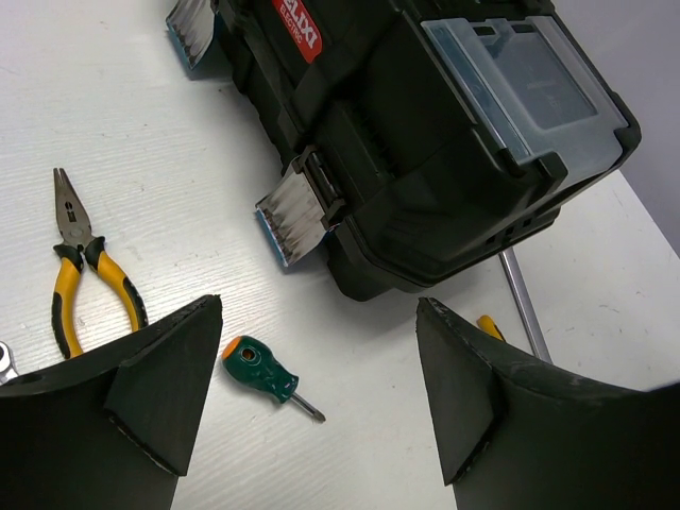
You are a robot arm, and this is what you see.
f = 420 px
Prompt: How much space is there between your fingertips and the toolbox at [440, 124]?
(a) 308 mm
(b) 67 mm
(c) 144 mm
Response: (c) 144 mm

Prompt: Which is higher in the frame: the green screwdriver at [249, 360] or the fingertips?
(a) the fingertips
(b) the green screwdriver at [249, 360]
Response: (a) the fingertips

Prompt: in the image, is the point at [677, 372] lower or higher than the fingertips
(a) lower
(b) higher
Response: (a) lower

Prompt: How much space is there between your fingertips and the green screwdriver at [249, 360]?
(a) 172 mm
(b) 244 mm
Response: (a) 172 mm

